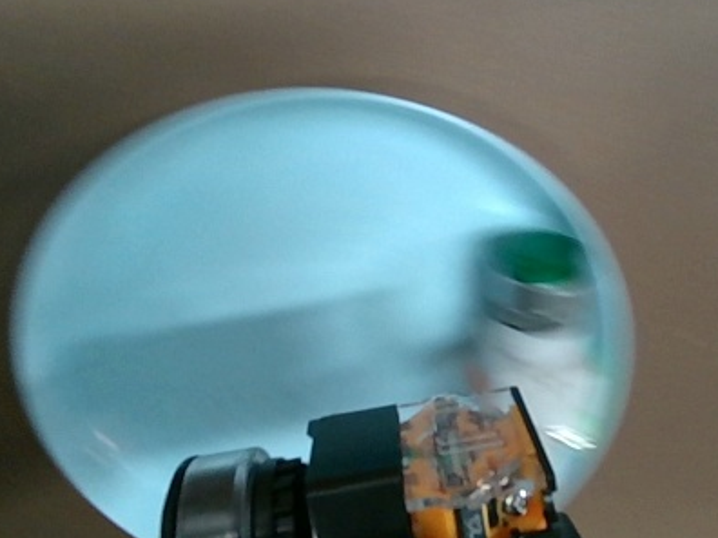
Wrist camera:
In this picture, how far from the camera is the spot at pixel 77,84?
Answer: It's about 0.198 meters away.
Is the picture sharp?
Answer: No, much of the scene is blurry.
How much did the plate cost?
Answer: Can't tell from the photo.
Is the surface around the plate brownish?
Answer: Yes, it's brownish.
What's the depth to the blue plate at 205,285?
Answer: I'd estimate 0.222 meters.
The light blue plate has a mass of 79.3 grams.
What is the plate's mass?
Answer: The plate's mass is 79.3 grams.
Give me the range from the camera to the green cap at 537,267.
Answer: Close to 0.199 meters.
